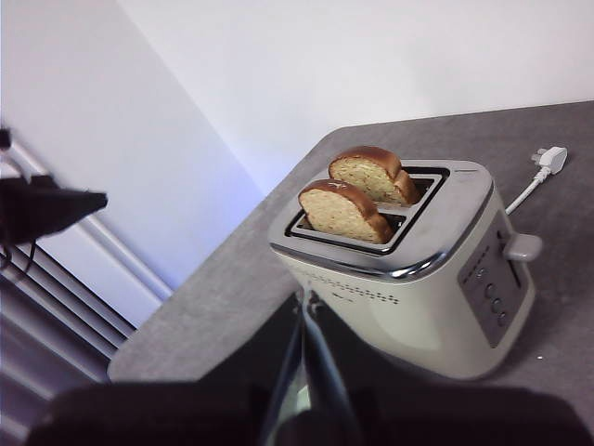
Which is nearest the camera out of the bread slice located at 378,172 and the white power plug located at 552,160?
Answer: The nearer one is the bread slice.
